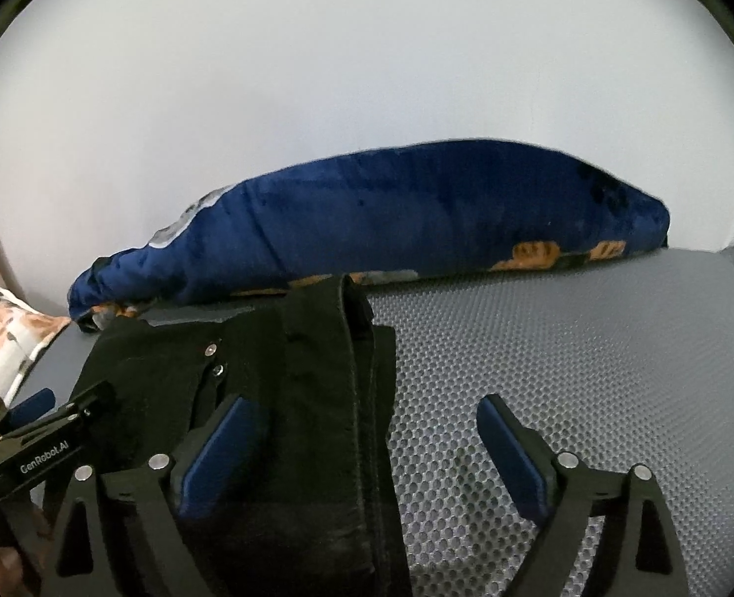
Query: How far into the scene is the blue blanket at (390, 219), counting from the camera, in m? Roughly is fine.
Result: 0.23 m.
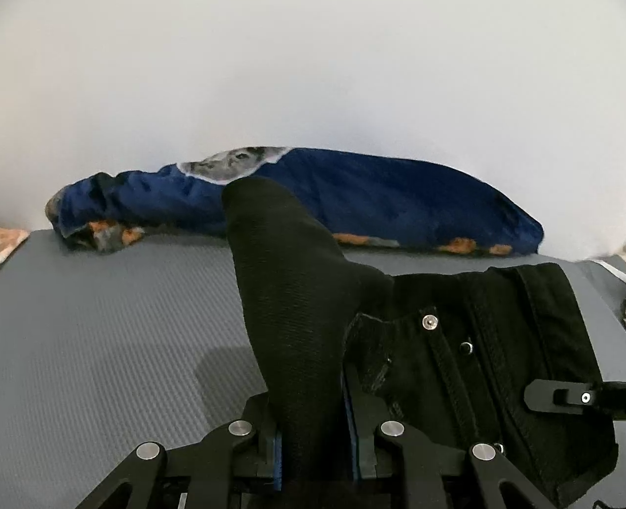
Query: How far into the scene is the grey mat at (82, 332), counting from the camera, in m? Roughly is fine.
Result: 0.24 m.
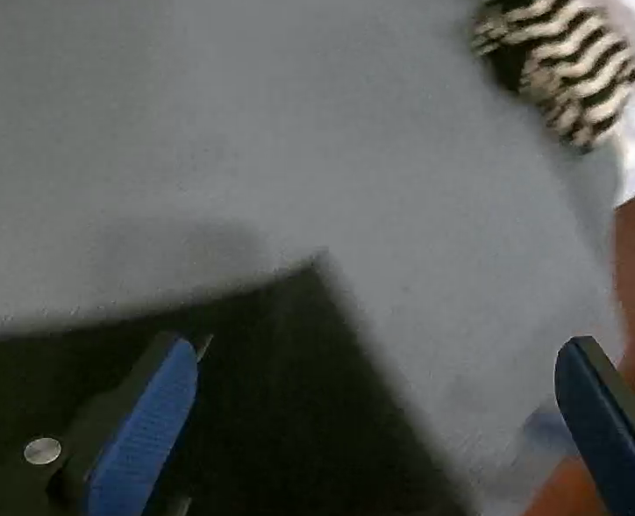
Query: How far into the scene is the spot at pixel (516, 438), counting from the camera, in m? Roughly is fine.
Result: 0.38 m.
